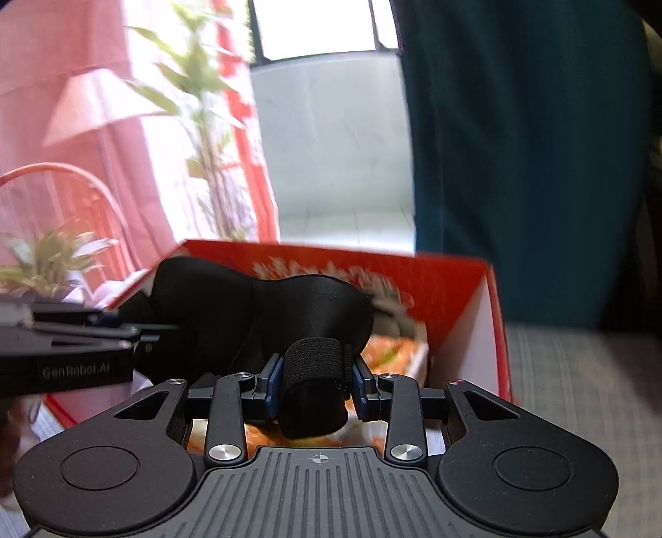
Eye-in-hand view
Say the depth of the spot at (217, 122). Measure in mm. -> approx. 686 mm
Say the depth of the spot at (561, 190). Measure in mm. -> approx. 226 mm
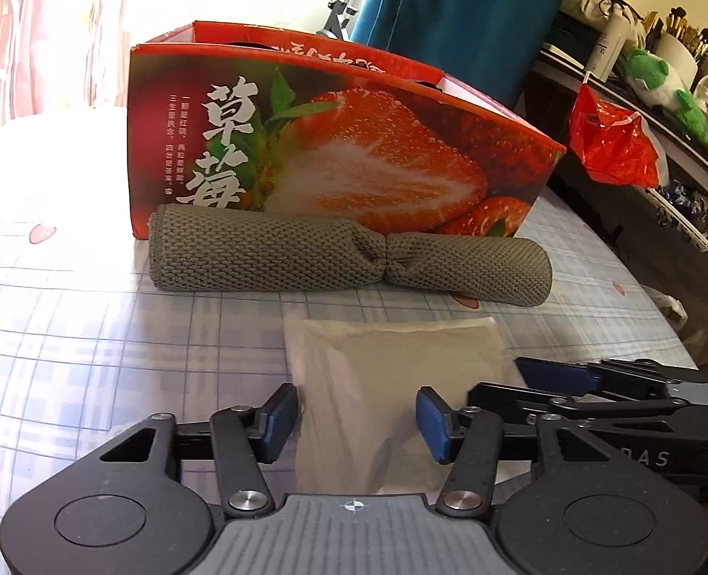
Say the depth of the spot at (458, 251). Measure in mm. -> approx. 243 mm
Say the depth of the spot at (388, 175). Measure in mm. -> approx. 227 mm
